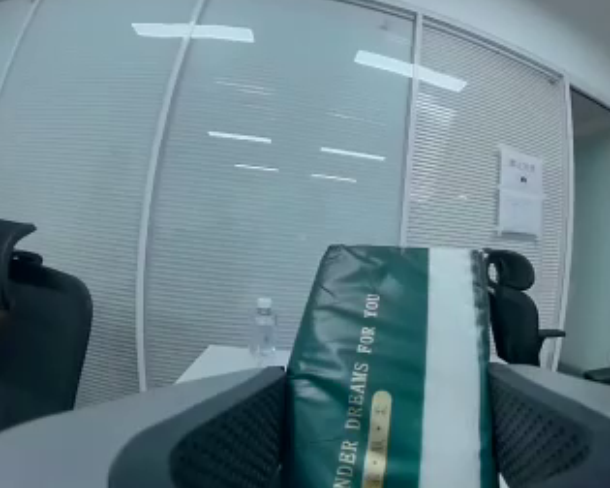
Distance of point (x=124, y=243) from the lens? Around 1.2 meters.
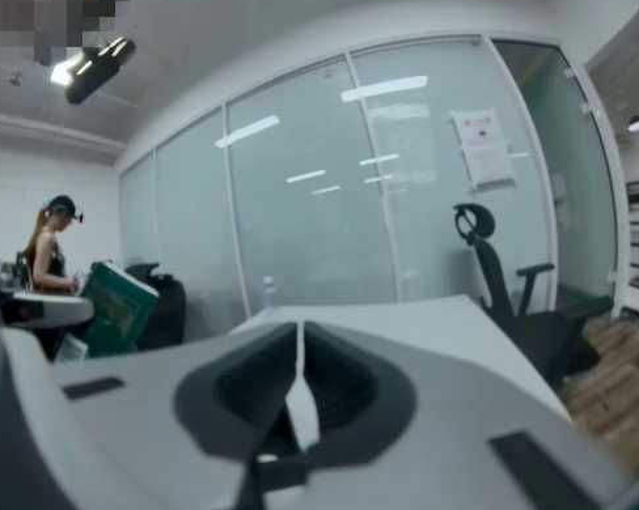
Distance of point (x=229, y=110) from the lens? Around 1.3 meters.
